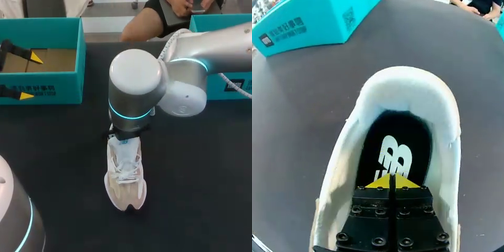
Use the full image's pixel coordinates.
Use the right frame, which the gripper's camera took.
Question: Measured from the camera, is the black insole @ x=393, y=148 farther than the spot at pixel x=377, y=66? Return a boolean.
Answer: false

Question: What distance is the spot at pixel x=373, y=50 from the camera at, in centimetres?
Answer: roughly 20.0cm

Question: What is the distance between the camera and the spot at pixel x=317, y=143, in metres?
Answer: roughly 0.170m

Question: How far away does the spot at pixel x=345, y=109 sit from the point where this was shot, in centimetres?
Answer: roughly 17.7cm

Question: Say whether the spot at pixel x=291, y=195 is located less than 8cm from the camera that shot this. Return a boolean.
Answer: false

